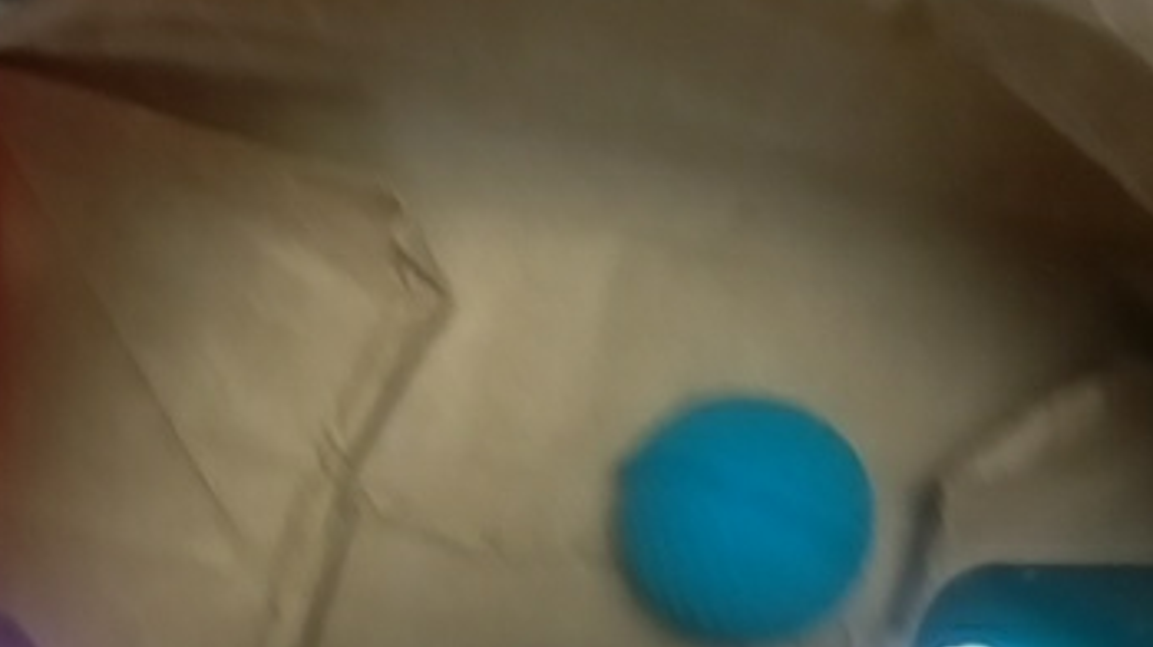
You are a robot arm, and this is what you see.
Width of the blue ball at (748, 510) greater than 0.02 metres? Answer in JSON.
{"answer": true}

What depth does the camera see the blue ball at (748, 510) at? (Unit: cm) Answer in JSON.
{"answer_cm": 16.5}

